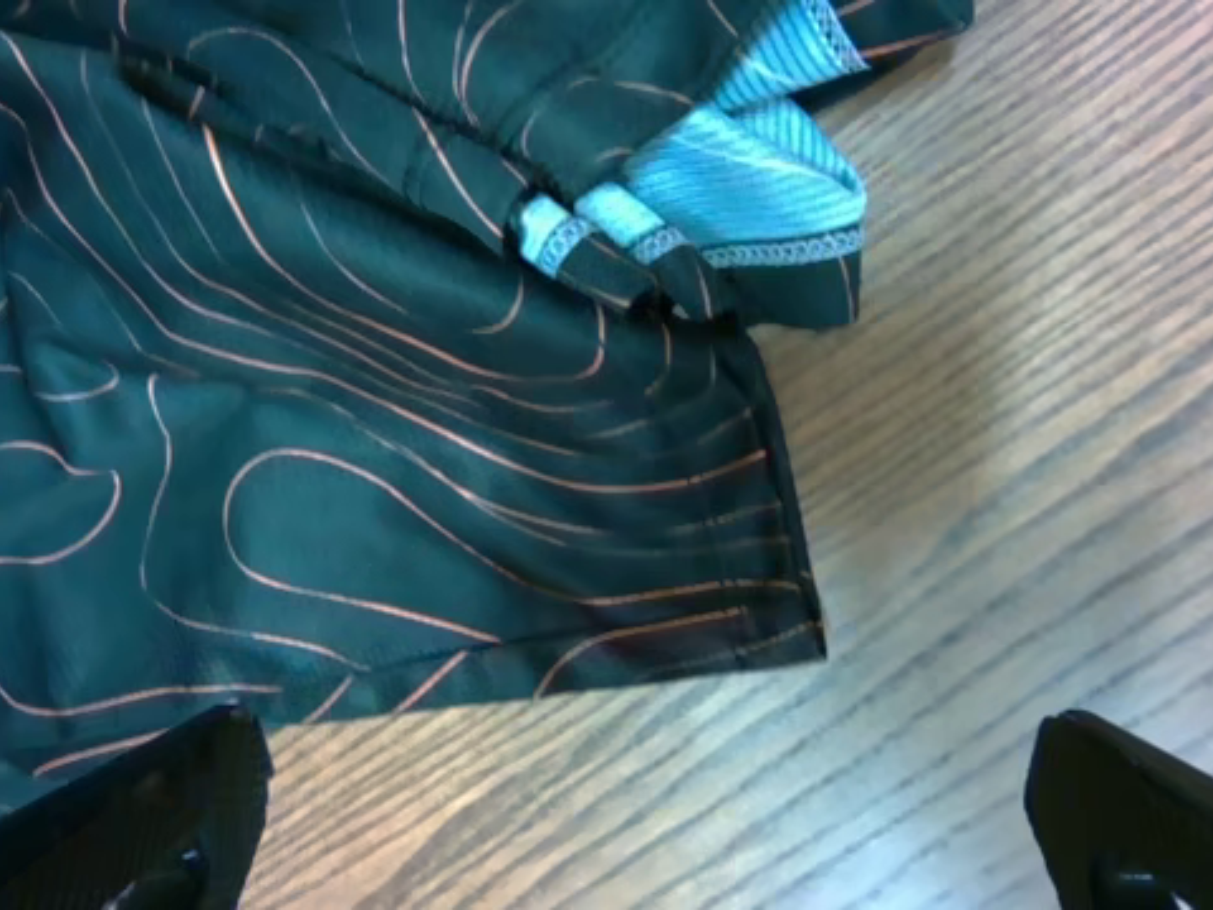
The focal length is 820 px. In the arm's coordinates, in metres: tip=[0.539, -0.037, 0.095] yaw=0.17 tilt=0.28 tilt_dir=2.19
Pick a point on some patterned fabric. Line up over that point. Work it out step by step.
Patterned fabric: pixel (309, 466)
Where the gripper would land: (701, 529)
Error right in the image ~ -0.096 m
Error up in the image ~ 0.011 m
Image right, in the arm's axes = (cos(yaw), sin(yaw)) = (cos(0.17), sin(0.17)) = (0.986, 0.169)
Image up, in the arm's axes = (-sin(yaw), cos(yaw)) = (-0.169, 0.986)
Move = error right * image right + error up * image up = -0.096 * (0.986, 0.169) + 0.011 * (-0.169, 0.986) = (-0.097, -0.005) m
New position = tip + move = (0.539, -0.037) + (-0.097, -0.005) = (0.442, -0.042) m
Distance to move = sqrt((-0.097)**2 + (-0.005)**2) = 0.097 m
Already lined up (within 0.02 m)? 0.097 >= 0.02, so no
